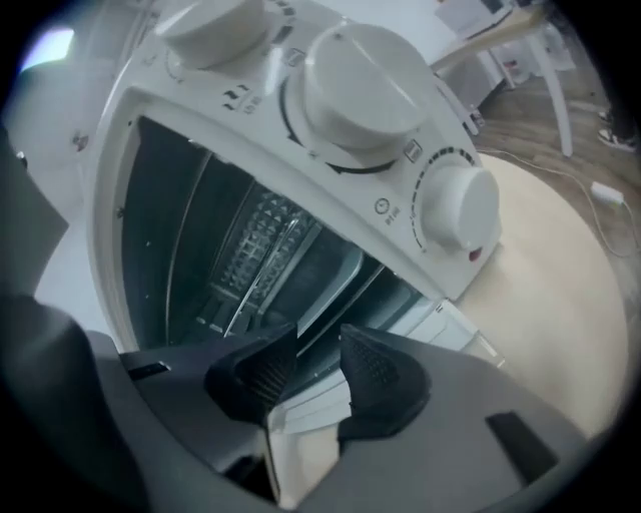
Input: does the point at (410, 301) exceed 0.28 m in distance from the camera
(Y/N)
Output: N
